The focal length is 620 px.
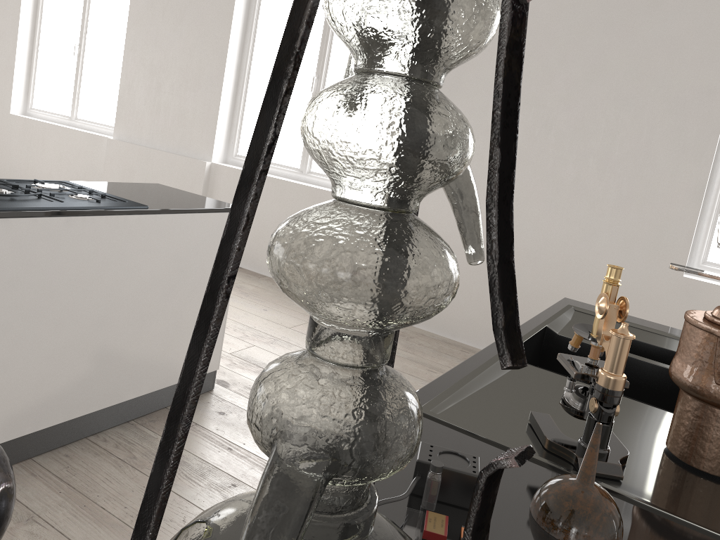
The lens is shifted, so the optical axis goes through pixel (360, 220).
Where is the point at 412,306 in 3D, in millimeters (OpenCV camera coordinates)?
(25, 42, 301)

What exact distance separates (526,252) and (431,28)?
403 cm

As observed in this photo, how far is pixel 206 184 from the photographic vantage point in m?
5.55

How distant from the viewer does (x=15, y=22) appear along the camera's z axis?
6958 mm

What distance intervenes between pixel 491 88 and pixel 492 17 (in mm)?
4109

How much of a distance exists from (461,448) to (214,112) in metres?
4.99

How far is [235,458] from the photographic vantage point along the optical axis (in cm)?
241

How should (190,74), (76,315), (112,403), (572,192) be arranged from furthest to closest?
1. (190,74)
2. (572,192)
3. (112,403)
4. (76,315)

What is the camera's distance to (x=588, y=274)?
397 centimetres

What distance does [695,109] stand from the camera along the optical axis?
364 centimetres

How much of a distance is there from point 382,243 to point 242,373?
3057mm

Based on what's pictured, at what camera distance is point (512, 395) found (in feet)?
3.83

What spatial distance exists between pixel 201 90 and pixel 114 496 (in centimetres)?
414

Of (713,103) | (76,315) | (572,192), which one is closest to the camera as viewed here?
(76,315)

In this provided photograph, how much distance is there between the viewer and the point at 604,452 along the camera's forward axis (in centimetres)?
92

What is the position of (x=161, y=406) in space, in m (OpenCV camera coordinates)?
(-0.85, 0.80, 2.67)

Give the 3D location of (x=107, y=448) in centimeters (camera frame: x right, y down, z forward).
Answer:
(-94, 85, 232)

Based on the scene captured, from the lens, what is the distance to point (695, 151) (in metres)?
3.64

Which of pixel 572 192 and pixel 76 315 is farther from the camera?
pixel 572 192

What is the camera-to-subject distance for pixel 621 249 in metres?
3.86

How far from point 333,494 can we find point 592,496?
0.53 meters

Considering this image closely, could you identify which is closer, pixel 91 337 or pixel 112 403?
pixel 91 337

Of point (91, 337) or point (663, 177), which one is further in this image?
point (663, 177)
